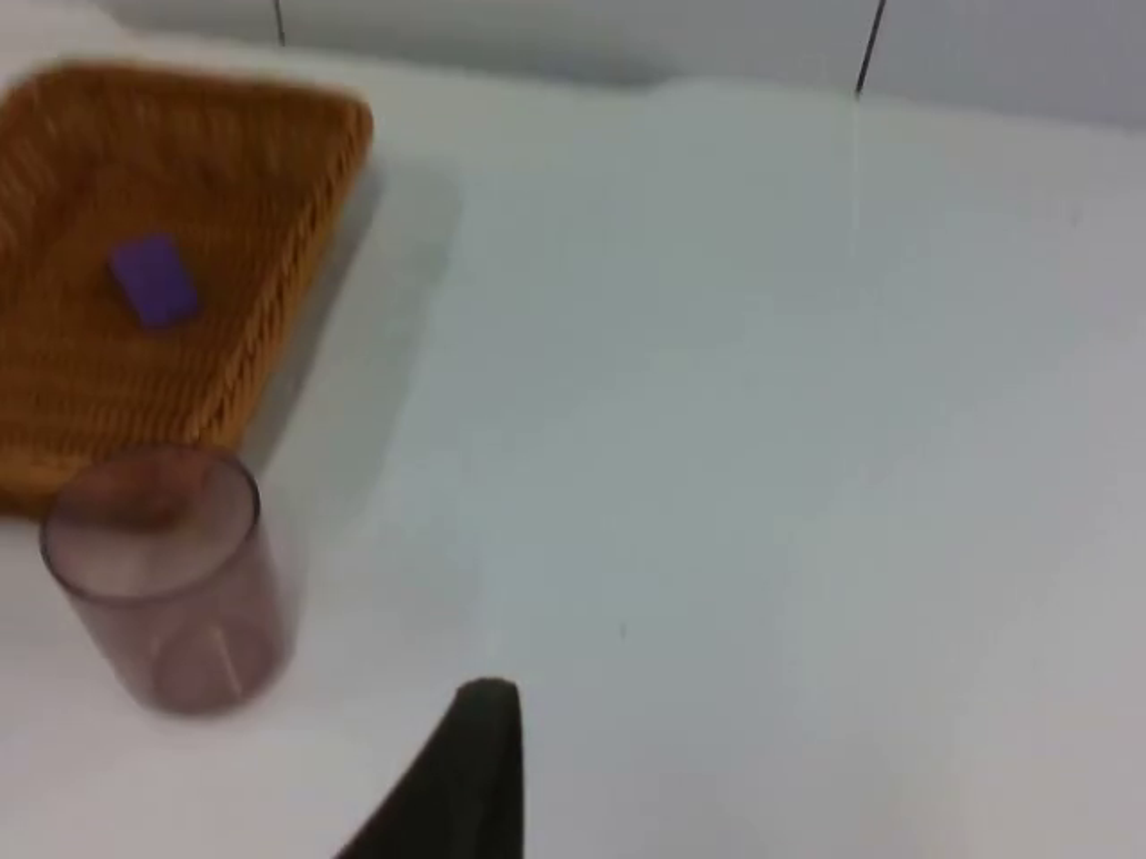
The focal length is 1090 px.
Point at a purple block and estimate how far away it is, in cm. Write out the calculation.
Location: (149, 269)
Edges: (134, 240), (176, 323)
Span in pixels = √((176 - 134)² + (323 - 240)²) = 93 px
Physical span ≈ 4.4 cm
Distance = focal length × physical span / span in pixels = 1090 × 4.4 / 93 = 51.6 cm
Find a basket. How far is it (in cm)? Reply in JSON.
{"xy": [117, 153], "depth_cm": 62.2}
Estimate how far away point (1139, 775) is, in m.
0.41
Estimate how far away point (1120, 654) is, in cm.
45.1
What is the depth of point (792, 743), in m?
0.42
